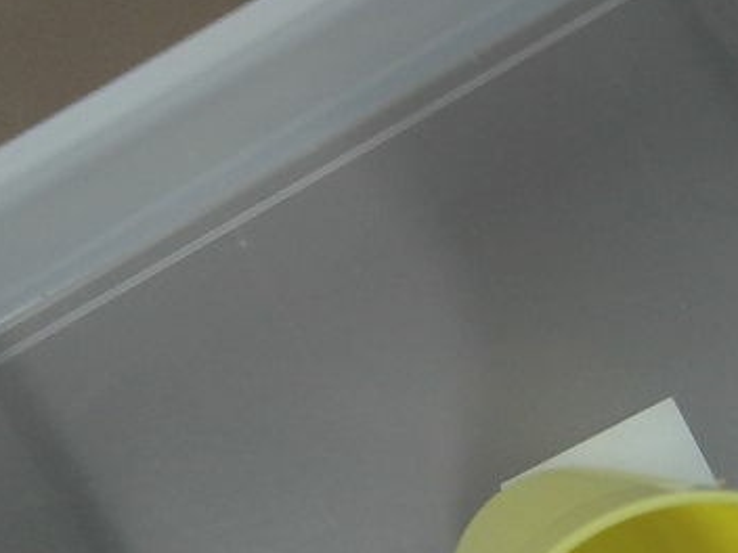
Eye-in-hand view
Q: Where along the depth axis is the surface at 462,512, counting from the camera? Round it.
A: Depth: 23 centimetres.
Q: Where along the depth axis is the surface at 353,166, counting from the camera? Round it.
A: Depth: 22 centimetres.
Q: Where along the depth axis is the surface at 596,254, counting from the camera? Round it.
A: Depth: 22 centimetres.
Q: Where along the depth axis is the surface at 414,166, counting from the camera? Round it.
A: Depth: 22 centimetres.
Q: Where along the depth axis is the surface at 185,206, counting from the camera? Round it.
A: Depth: 22 centimetres.
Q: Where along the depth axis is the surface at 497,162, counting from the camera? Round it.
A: Depth: 22 centimetres.
